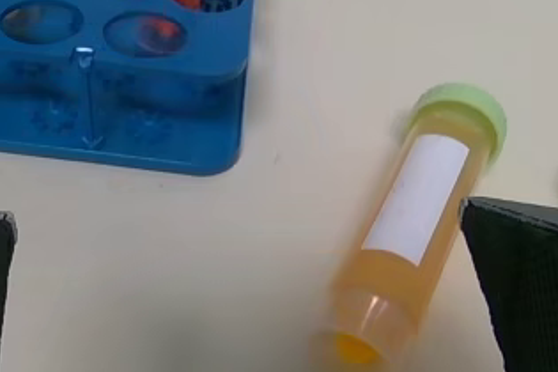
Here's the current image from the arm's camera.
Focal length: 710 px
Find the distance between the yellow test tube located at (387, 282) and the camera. 20.1 cm.
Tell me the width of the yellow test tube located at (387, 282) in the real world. 2.6 cm.
